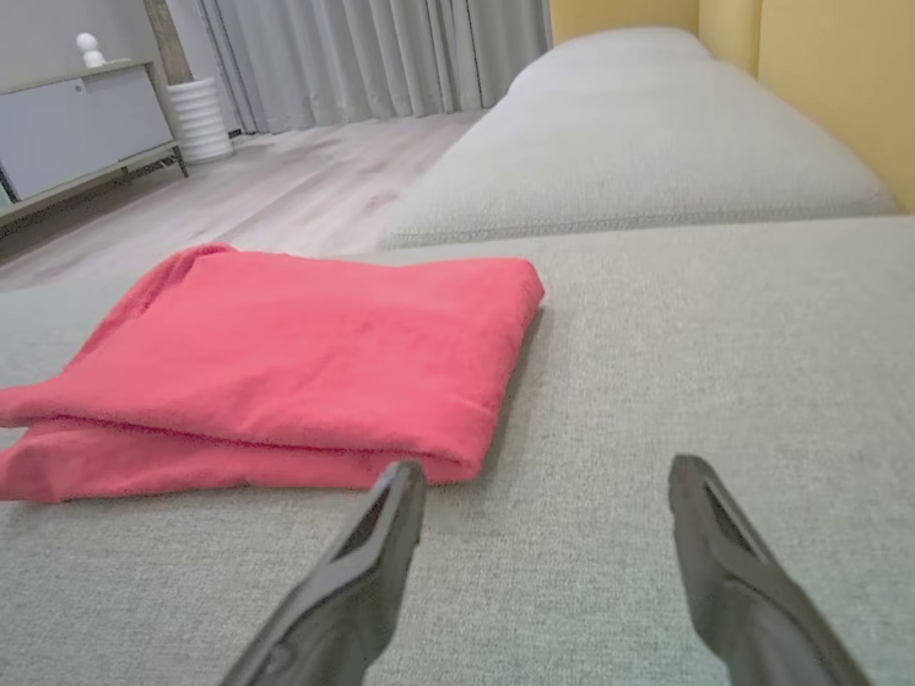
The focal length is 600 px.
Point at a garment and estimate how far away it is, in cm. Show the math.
Position in the image: (280, 361)
Edge pixels: (55, 376), (520, 355)
Size in pixels = √((520 - 55)² + (376 - 355)²) = 465 px
True size ≈ 19.3 cm
Depth = focal length × true size / size in pixels = 600 × 19.3 / 465 = 24.9 cm
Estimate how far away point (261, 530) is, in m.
0.213
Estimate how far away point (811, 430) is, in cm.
22.4
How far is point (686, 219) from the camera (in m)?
0.586
